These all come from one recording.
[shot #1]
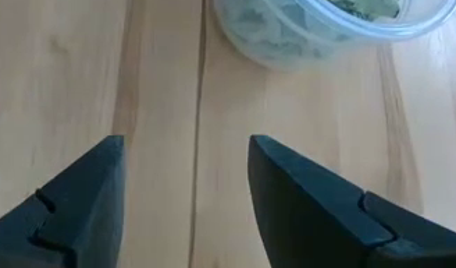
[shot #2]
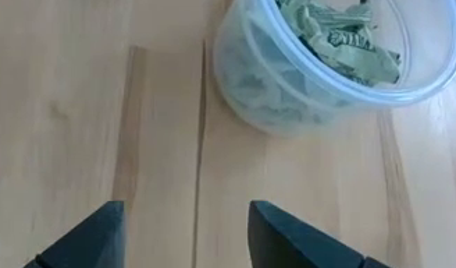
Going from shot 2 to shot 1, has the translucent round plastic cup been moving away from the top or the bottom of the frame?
the bottom
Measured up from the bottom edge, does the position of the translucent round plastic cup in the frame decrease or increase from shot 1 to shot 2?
decrease
